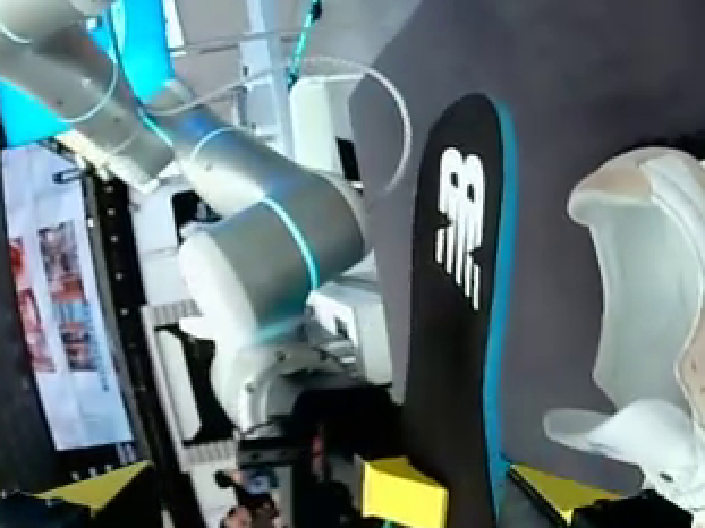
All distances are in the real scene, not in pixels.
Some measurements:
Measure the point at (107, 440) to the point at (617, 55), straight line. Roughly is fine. ~8.22 m
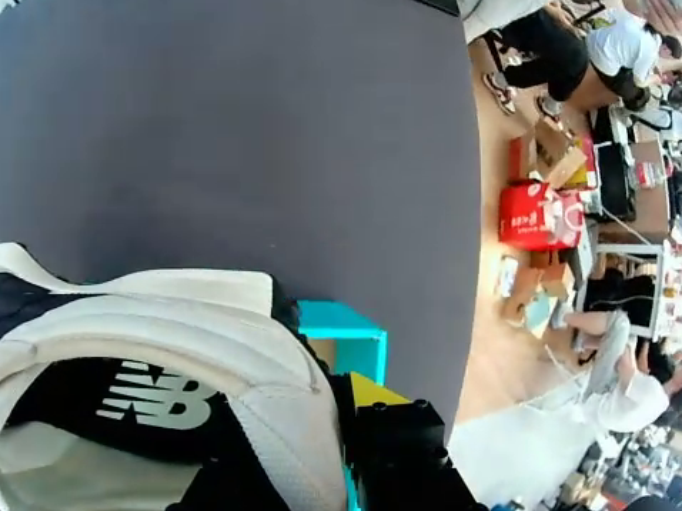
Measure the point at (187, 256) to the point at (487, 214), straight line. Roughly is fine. ~1.39 m
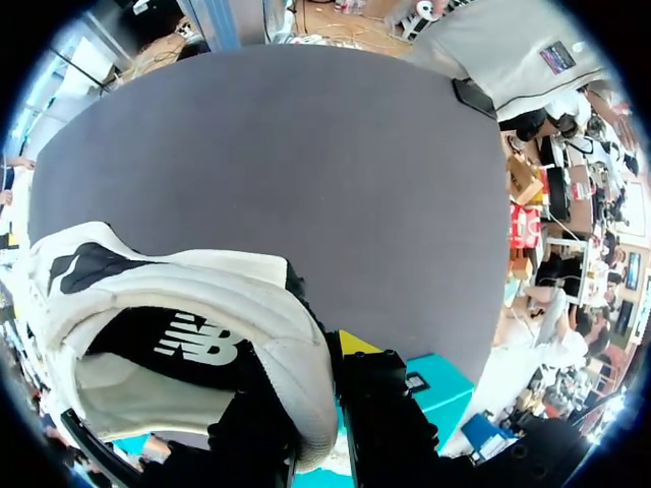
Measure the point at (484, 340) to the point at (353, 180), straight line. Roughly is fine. ~0.52 m
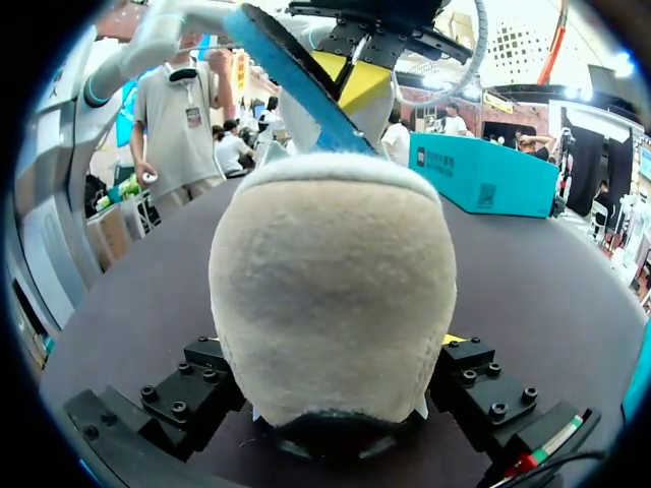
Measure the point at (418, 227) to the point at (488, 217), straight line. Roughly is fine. ~0.40 m
